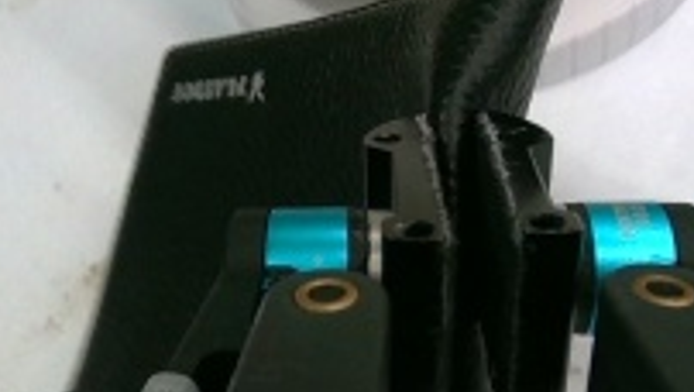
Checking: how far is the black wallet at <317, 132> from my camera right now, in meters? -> approx. 0.140 m
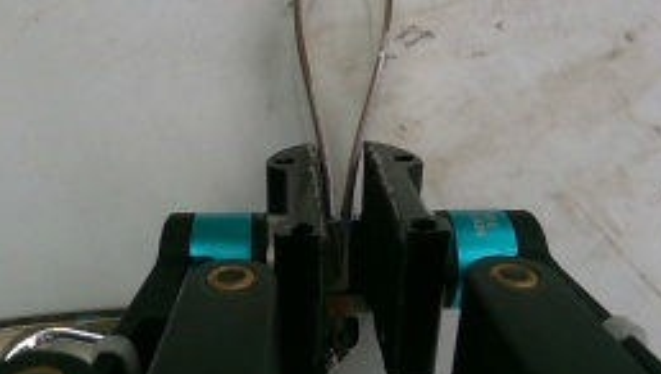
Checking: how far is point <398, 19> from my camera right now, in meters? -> approx. 0.136 m
